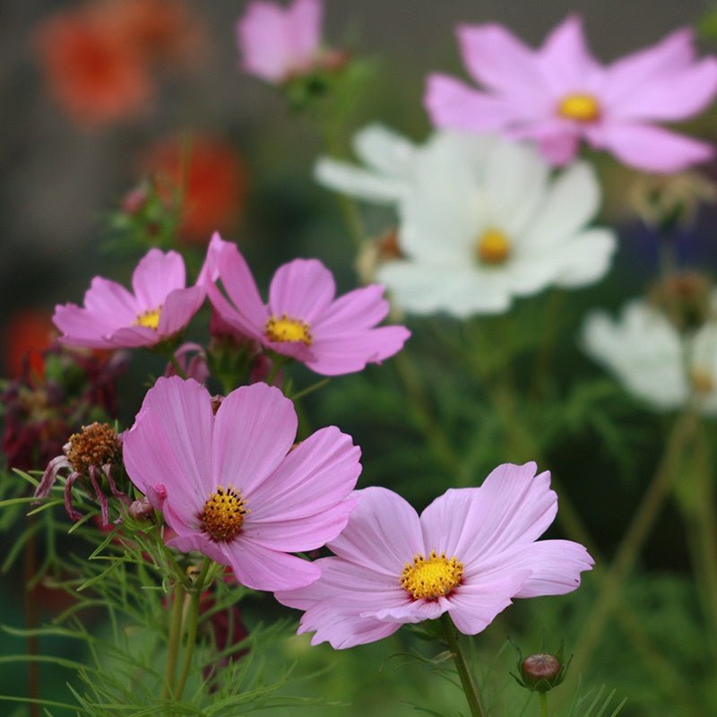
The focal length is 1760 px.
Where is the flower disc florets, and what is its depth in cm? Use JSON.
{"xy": [93, 447], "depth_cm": 41.3}
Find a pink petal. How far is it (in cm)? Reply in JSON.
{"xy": [173, 446], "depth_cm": 40.8}
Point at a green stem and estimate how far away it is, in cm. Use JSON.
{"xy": [192, 629], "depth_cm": 40.8}
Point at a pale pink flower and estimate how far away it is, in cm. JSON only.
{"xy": [440, 560], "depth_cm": 42.0}
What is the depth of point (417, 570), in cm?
41.7
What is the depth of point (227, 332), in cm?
46.7
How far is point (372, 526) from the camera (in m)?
0.42
